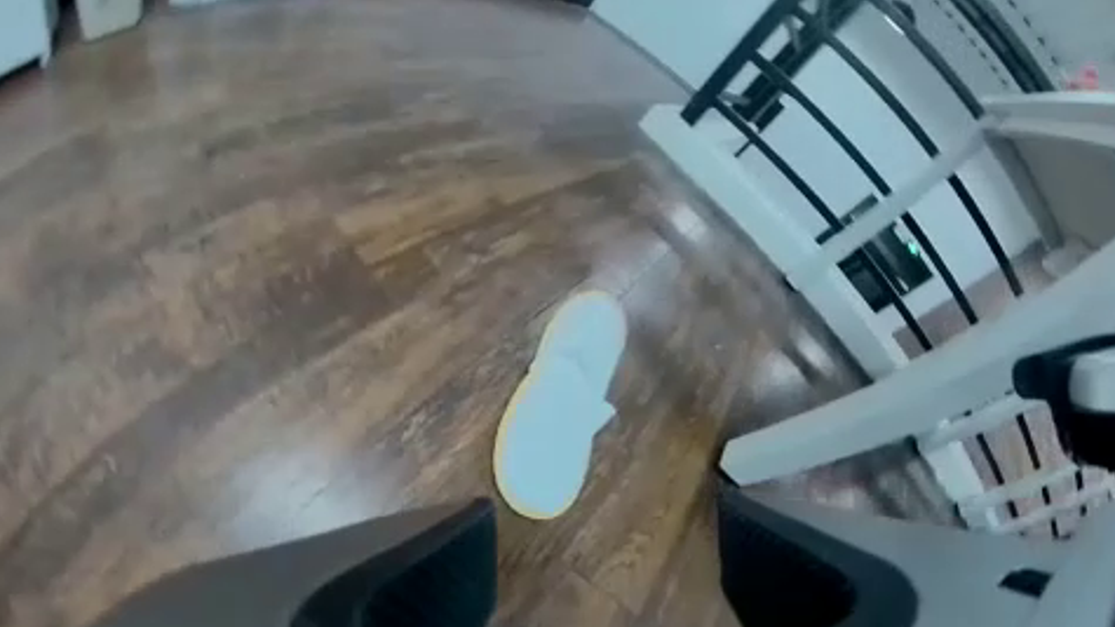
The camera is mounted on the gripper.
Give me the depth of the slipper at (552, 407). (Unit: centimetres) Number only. 41.9
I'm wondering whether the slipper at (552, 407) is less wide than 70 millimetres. No.
